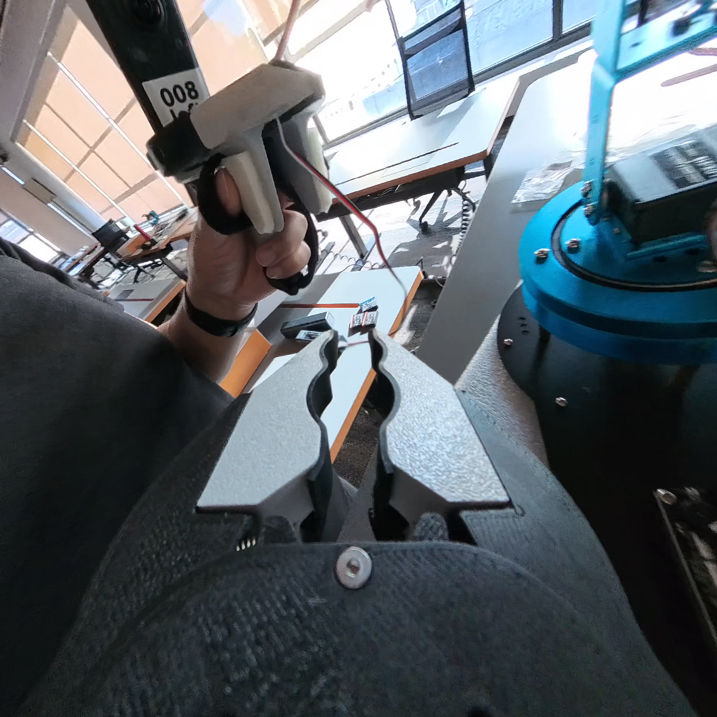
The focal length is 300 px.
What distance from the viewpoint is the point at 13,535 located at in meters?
0.159

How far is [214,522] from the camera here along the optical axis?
0.061m

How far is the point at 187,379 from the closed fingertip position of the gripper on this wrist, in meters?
0.223

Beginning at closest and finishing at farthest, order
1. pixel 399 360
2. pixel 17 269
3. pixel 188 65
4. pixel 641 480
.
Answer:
pixel 399 360
pixel 641 480
pixel 188 65
pixel 17 269

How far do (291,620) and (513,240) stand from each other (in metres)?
0.334

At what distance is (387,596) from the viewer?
4.7cm

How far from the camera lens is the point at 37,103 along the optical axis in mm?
4919

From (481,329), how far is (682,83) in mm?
365

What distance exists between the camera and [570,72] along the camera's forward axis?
446 millimetres

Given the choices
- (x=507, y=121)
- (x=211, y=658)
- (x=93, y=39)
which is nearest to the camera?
(x=211, y=658)

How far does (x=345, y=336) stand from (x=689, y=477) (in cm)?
77.4

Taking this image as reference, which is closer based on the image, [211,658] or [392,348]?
[211,658]

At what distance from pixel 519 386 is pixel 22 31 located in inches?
283.83

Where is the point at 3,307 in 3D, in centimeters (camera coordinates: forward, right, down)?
(20.1, -23.7, -3.4)

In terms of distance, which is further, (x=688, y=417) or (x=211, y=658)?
(x=688, y=417)

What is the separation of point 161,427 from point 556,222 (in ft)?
1.004

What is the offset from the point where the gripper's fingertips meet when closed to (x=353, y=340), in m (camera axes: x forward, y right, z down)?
(0.702, -0.014, -0.039)

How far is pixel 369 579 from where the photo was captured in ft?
0.162

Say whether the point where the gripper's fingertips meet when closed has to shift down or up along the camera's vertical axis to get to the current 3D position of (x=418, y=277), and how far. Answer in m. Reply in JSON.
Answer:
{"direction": "up", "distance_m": 0.231}

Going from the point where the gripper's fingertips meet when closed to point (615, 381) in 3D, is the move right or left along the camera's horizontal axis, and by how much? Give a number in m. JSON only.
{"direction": "right", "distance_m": 0.149}

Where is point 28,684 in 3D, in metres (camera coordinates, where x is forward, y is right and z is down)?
(0.147, -0.161, 0.159)

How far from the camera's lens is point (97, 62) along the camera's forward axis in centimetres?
397.6

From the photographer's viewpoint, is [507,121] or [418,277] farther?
[507,121]

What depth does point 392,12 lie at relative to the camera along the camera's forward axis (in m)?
2.632

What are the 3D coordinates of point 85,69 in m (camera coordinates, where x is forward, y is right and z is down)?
(4.119, -3.735, -3.955)

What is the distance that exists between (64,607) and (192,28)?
5044 millimetres

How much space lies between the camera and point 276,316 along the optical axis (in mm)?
1139
